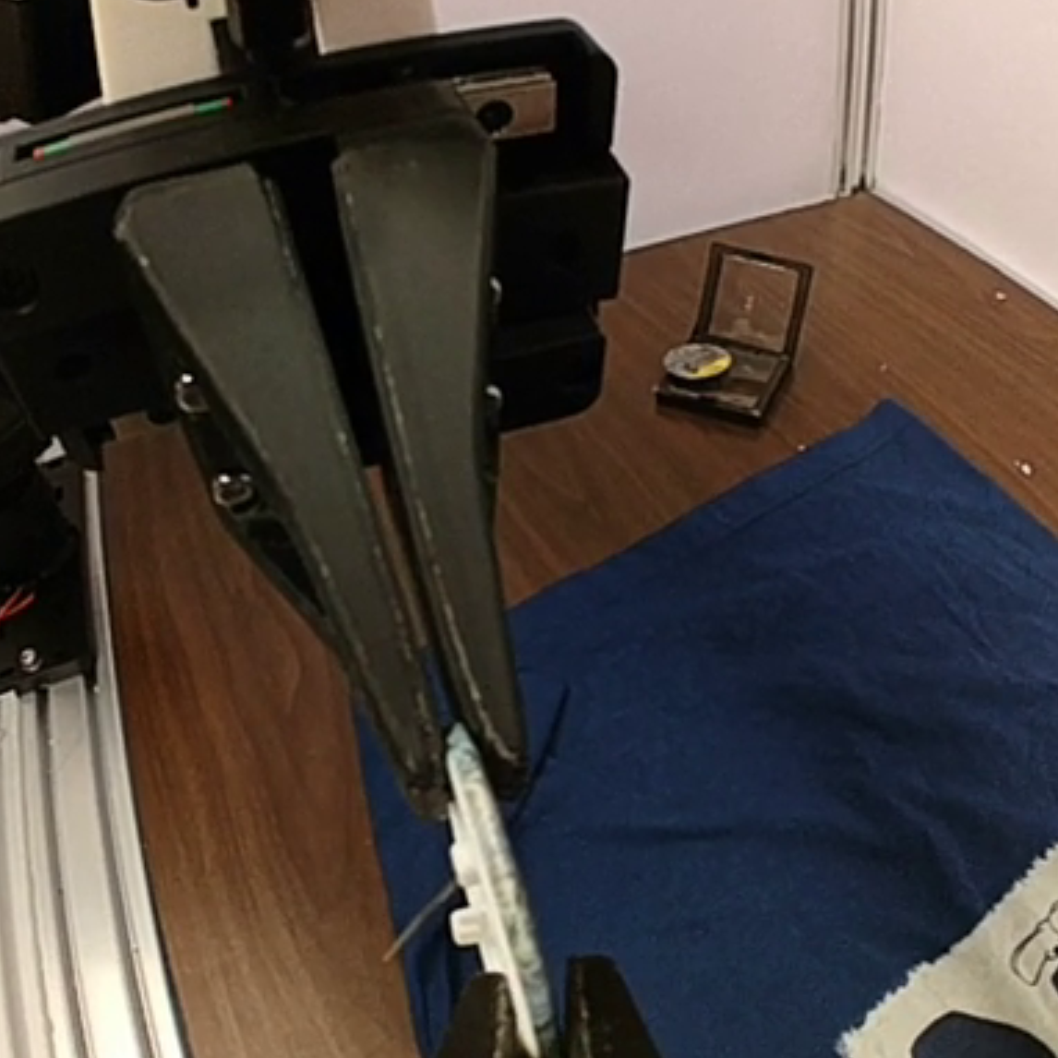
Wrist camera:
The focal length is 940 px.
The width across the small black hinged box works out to 70 mm.
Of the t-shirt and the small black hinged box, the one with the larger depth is the small black hinged box.
